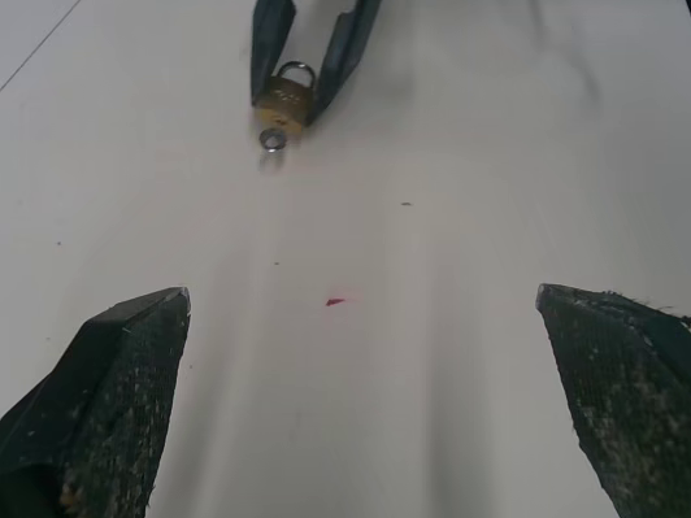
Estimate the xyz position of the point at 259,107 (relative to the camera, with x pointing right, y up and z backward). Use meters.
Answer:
(-0.041, 0.072, -0.241)

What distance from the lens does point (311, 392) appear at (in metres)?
0.177

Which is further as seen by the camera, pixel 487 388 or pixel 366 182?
pixel 366 182

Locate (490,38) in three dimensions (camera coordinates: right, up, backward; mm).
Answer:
(79, 121, -283)

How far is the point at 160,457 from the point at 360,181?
16.6cm

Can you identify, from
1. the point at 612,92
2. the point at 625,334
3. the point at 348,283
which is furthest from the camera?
the point at 612,92

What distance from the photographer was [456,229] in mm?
214

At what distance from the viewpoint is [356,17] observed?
231 millimetres

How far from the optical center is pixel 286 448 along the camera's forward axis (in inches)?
6.55

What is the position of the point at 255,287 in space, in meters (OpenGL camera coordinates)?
(-0.036, -0.011, -0.202)

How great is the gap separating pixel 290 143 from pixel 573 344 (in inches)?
7.10

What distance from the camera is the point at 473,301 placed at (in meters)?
0.195

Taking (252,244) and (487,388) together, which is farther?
(252,244)

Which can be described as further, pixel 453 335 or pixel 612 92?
pixel 612 92

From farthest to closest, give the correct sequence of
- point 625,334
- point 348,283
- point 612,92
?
point 612,92, point 348,283, point 625,334

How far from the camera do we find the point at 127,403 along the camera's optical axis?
0.070 m

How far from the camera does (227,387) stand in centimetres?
17.9

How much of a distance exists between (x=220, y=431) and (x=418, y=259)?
9.9cm

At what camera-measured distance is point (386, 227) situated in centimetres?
21.6

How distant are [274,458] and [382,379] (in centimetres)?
4.5

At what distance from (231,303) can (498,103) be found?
162 millimetres

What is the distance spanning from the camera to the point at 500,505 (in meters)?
0.155
